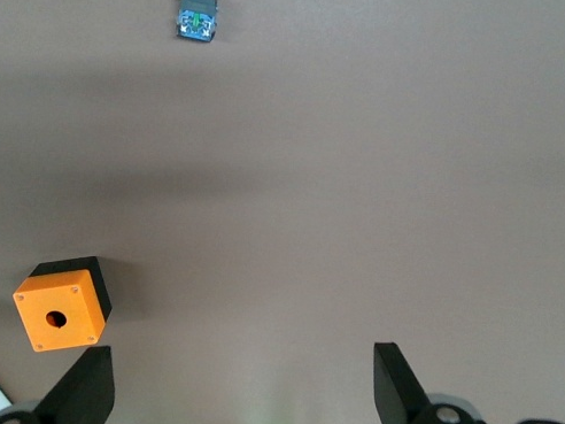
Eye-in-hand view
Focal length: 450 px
Which of pixel (564, 353) and pixel (356, 84) is at the front, depth-wise?
A) pixel (564, 353)
B) pixel (356, 84)

B

Estimate the camera's range to pixel (199, 82).
A) 35 inches
B) 18 inches
C) 9 inches
D) 69 inches

B

How much extra depth does pixel (519, 334) have over pixel (26, 285)?
A) 12 inches
B) 49 inches
C) 24 inches
D) 6 inches

D

What's the depth to pixel (555, 1)?
A) 18 inches
B) 31 inches

A

How much distance separates the camera from pixel (229, 245)?
A) 14 inches
B) 21 inches

B

Tell me how far it is between pixel (519, 334) and pixel (555, 1).
A) 172 inches
B) 17 inches
C) 36 inches
D) 79 inches

B

